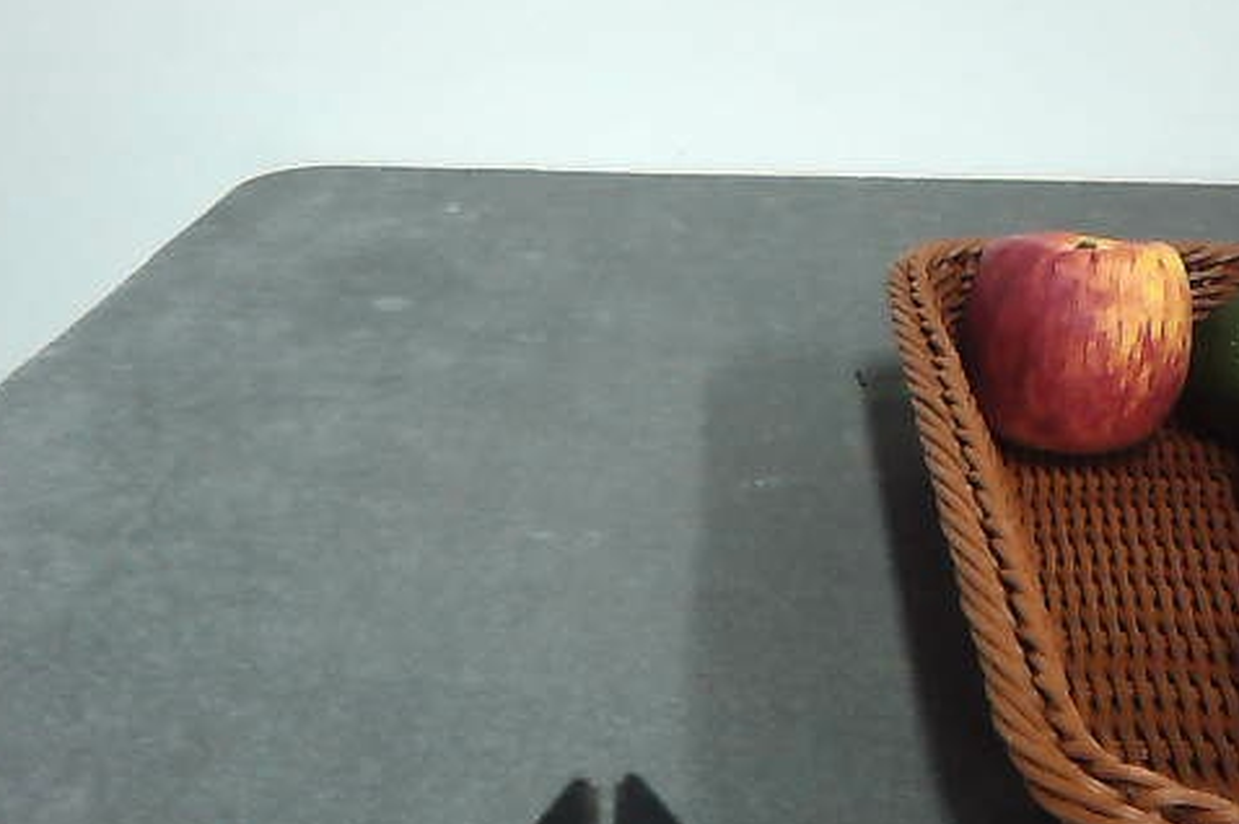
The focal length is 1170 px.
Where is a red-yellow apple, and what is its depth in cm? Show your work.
Position in the image: (1074, 335)
Opposite edges: (1061, 452), (1085, 236)
Span in the image = √((1085 − 1061)² + (452 − 236)²) = 217 px
True span ≈ 6.7 cm
Depth = focal length × true span / span in the image = 1170 × 6.7 / 217 = 36.1 cm
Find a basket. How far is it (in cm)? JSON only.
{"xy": [1126, 579], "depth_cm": 33.5}
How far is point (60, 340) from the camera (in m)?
0.498
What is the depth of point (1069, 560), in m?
0.342
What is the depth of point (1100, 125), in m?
0.679
